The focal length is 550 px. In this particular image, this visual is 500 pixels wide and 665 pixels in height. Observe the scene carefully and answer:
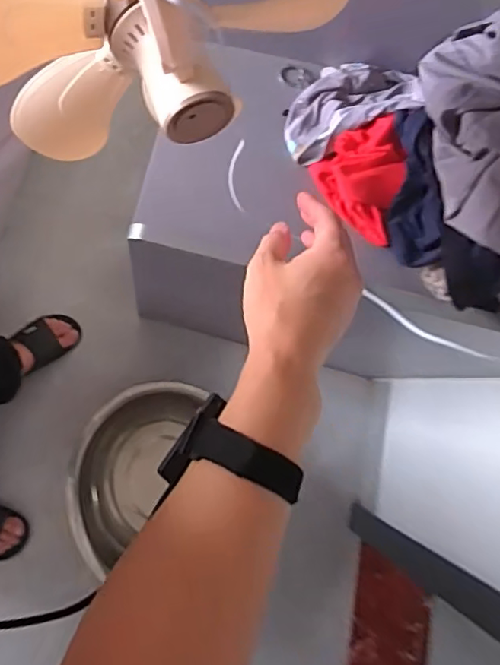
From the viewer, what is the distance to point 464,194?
538 millimetres

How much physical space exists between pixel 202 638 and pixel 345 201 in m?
0.425

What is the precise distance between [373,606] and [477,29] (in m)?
1.107

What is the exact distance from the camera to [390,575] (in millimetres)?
1335

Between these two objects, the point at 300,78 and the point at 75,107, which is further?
the point at 300,78

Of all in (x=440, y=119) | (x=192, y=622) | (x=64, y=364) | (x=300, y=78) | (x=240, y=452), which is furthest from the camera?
(x=64, y=364)

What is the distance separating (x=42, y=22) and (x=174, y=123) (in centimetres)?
12.4

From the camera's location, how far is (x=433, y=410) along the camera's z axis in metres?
1.072

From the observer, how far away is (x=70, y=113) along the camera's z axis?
42.9 cm

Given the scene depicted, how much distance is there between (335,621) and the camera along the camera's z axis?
48.27 inches

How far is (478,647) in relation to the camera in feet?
4.890

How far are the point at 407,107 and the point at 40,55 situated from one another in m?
0.405

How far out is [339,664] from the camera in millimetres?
1214

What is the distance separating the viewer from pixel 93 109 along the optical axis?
432 mm

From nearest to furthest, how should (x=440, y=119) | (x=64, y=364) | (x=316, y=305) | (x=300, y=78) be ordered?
1. (x=316, y=305)
2. (x=440, y=119)
3. (x=300, y=78)
4. (x=64, y=364)

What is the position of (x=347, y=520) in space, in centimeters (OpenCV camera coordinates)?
(16.2, 32.5, 128.0)

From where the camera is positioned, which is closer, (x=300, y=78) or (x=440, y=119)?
(x=440, y=119)

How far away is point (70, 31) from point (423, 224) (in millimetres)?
400

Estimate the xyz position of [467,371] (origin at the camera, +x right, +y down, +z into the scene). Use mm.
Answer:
(303, 30, 945)

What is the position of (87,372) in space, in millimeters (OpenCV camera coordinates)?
(-357, 69, 1199)

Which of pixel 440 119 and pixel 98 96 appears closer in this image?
pixel 98 96

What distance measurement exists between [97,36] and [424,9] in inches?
15.29

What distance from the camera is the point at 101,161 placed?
127.2 cm
